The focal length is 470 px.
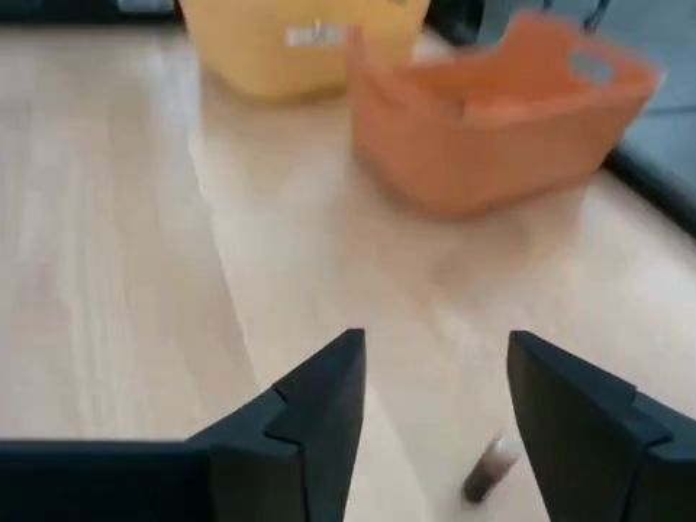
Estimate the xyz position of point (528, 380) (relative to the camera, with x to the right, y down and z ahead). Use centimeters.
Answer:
(3.6, 2.4, 9.0)

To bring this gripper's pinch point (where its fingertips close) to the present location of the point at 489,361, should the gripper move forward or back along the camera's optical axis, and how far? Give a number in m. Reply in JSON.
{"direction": "forward", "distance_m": 0.118}

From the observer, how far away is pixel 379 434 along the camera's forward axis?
0.196m

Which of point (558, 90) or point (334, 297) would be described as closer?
point (334, 297)

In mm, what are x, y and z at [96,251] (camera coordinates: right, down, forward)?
(-131, -5, 262)

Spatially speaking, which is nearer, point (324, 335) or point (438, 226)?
point (324, 335)

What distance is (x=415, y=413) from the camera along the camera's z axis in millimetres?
204

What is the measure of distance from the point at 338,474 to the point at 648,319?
243 mm

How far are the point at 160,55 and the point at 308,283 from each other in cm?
30.8

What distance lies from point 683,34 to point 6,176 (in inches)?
187.66

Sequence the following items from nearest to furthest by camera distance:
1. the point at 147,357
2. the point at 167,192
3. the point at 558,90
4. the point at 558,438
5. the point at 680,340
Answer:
the point at 558,438 → the point at 147,357 → the point at 680,340 → the point at 167,192 → the point at 558,90

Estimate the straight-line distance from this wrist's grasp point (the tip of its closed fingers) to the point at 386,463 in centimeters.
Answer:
10.2

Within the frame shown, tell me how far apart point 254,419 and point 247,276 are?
7.66 inches

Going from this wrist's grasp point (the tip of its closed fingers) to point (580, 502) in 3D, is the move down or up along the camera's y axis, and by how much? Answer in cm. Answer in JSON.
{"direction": "down", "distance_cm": 1.9}

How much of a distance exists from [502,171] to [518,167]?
11 mm

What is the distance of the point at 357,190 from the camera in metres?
0.318

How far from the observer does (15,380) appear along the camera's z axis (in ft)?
0.676

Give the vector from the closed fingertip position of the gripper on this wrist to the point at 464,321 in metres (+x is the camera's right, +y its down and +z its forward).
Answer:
(0.040, 0.012, 0.136)

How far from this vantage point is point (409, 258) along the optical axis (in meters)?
0.275

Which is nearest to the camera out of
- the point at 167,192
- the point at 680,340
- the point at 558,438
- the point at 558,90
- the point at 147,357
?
the point at 558,438

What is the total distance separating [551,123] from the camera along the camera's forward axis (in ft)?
0.873

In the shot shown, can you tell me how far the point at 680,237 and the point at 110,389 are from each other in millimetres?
353

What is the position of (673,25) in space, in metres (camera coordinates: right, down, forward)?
(2.747, -1.996, 3.709)

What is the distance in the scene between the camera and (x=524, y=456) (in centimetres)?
19.1

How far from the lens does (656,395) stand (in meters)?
0.216

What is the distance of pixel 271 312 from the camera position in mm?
240

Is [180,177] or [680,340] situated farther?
[180,177]
